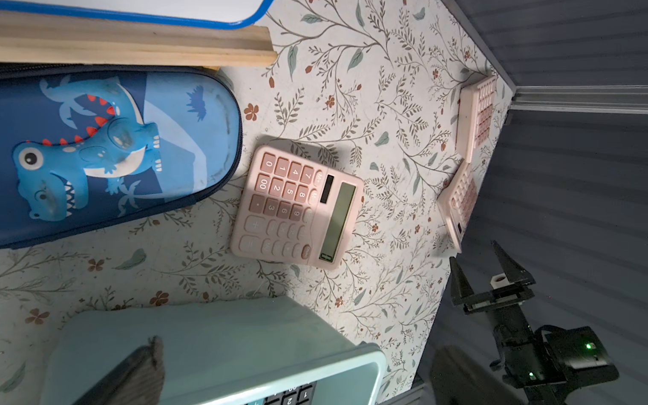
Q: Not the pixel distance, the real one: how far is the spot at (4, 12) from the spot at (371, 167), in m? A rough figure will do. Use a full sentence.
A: Between the spot at (4, 12) and the spot at (371, 167), the distance is 0.39 metres.
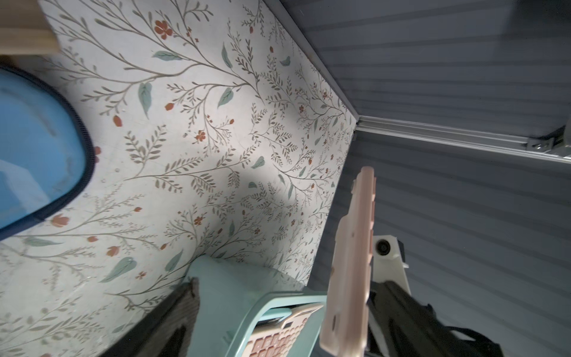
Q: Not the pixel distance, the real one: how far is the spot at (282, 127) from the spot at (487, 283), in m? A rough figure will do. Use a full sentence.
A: Between the spot at (282, 127) and the spot at (487, 283), the distance is 0.63 metres.
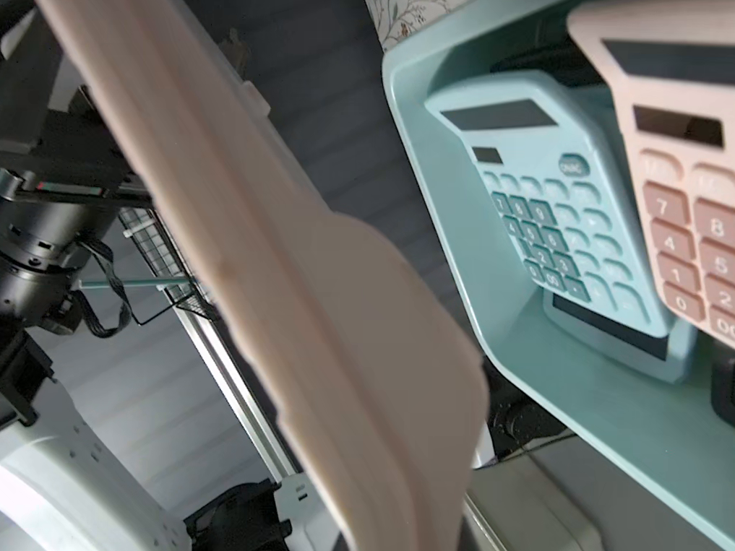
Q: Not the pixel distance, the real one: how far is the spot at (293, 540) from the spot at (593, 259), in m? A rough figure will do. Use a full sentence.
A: Between the spot at (293, 540) and the spot at (593, 259), the distance is 0.33 metres.
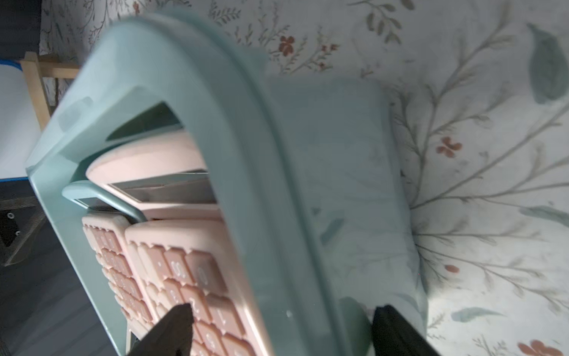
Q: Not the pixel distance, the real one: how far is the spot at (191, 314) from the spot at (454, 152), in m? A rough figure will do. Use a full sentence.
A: Between the spot at (191, 314) and the spot at (454, 152), the distance is 0.16 metres.
